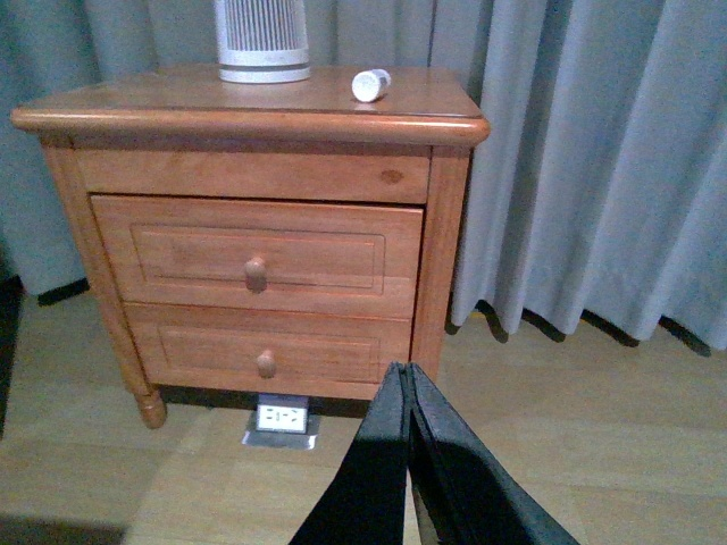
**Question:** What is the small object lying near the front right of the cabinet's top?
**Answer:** It is a small white bottle lying on its side.

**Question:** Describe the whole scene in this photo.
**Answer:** A brown wooden cabinet with round-knobbed drawers stands on a light floor in front of long grey-blue curtains. A small white bottle and a white cylindrical object with a ribbed body sit on top of it. A dark pointed gripper reaches in from the bottom of the view, and a pale plate with a light center lies on the floor by the cabinet.

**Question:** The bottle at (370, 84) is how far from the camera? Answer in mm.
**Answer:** 466 mm.

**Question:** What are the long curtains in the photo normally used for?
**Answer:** Covering windows and blocking light

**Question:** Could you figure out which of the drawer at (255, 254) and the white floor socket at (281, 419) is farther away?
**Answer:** The white floor socket.

